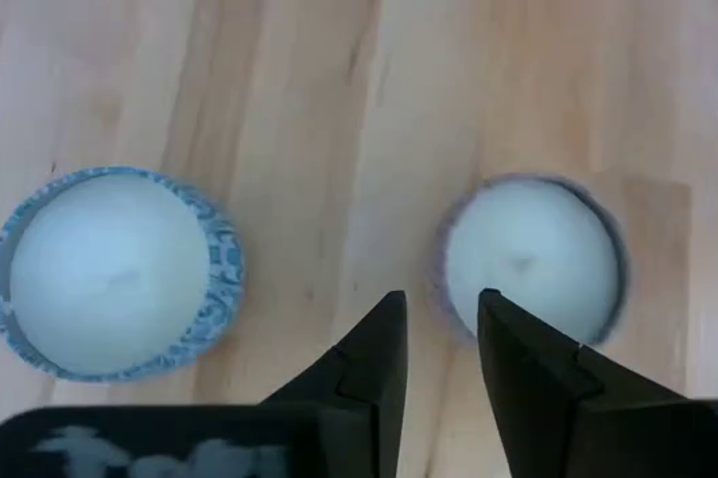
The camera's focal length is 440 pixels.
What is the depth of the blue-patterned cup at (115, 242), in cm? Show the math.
True size ≈ 5.9 cm
Opposite edges: (115, 167), (115, 381)
Size in pixels = 381 − 167 = 214 px
Depth = focal length × true size / size in pixels = 440 × 5.9 / 214 = 12.1 cm
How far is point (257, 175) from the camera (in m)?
0.16
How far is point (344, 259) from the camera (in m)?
0.16
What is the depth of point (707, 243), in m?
0.17
